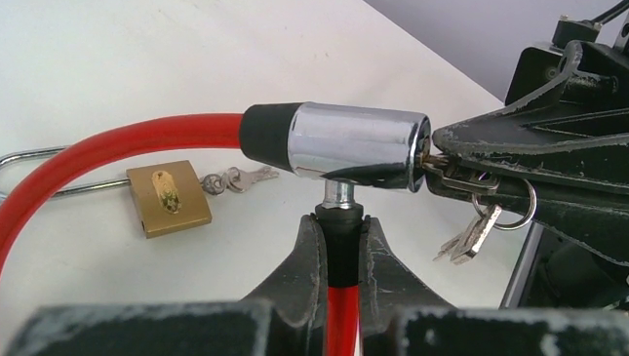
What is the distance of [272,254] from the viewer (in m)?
0.32

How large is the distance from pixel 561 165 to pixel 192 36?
421 mm

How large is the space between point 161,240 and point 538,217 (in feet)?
0.84

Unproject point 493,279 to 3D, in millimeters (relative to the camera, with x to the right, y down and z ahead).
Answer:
(167, 94, 375)

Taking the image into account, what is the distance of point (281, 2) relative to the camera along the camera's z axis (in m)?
0.55

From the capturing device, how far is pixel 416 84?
1.756 ft

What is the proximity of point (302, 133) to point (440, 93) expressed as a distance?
1.486ft

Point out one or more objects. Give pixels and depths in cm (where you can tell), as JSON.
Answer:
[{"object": "chrome cylinder", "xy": [356, 145], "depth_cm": 12.4}, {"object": "key ring", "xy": [514, 206]}]

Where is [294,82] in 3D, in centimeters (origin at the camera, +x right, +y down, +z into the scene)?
(-2.1, -10.4, 45.9)

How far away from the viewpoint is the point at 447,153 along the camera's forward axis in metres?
0.12

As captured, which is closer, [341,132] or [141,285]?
[341,132]

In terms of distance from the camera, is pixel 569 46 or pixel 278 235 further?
pixel 278 235

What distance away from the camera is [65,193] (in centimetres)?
30.2

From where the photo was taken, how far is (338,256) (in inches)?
4.20

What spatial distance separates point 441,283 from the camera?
0.35 m

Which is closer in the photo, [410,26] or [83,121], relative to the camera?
[83,121]

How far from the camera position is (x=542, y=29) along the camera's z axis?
0.56 meters

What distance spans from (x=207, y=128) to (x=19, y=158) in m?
0.23
